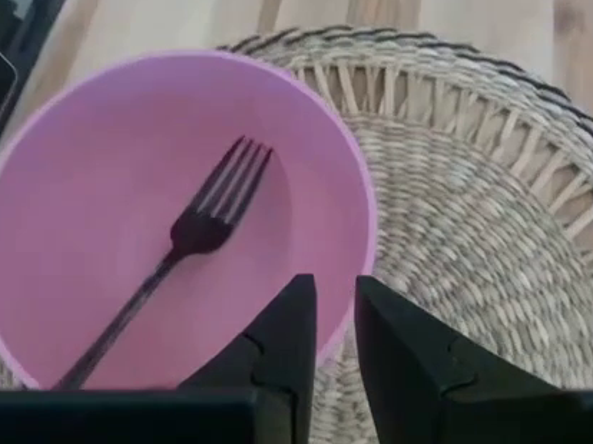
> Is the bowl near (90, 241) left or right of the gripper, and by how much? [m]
0.104 left
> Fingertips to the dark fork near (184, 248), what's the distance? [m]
0.129
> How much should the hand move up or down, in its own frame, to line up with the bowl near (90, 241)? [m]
0.032 down
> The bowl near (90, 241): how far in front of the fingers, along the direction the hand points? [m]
0.101
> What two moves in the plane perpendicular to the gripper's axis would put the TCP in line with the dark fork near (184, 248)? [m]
0.062 left, 0.038 down
